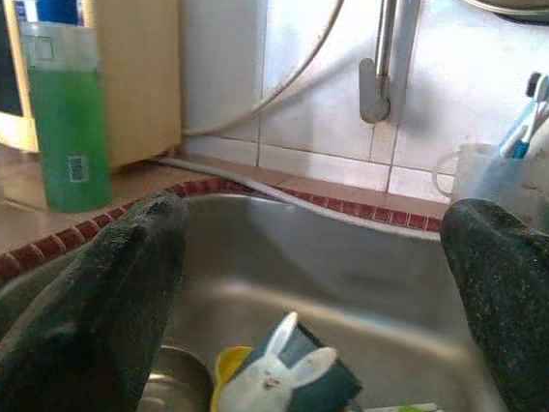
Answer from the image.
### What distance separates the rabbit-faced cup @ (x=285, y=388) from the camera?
271 millimetres

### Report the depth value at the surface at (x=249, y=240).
504 millimetres

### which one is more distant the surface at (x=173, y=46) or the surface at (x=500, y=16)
the surface at (x=173, y=46)

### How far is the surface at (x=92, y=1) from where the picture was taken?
388 millimetres

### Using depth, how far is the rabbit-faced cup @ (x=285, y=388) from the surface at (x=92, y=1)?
399 millimetres

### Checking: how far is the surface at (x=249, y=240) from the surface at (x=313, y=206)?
101 millimetres

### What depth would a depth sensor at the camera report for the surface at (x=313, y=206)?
456 millimetres

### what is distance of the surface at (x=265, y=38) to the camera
514 millimetres

